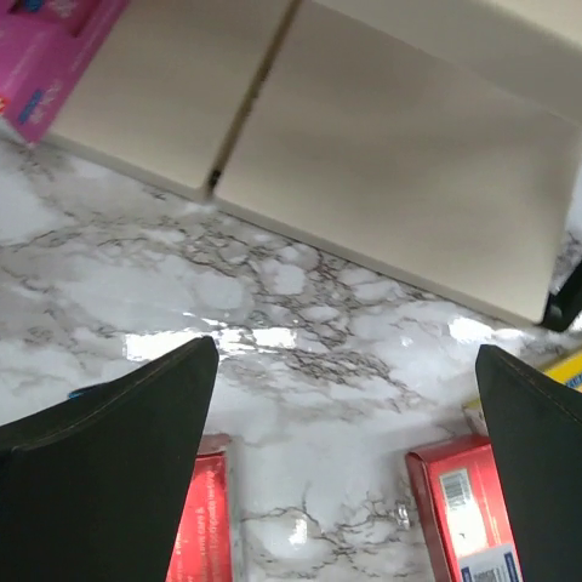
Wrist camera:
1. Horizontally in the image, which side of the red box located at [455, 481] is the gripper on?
Left
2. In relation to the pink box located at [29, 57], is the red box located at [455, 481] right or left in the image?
Right
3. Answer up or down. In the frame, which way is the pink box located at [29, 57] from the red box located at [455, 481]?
Up
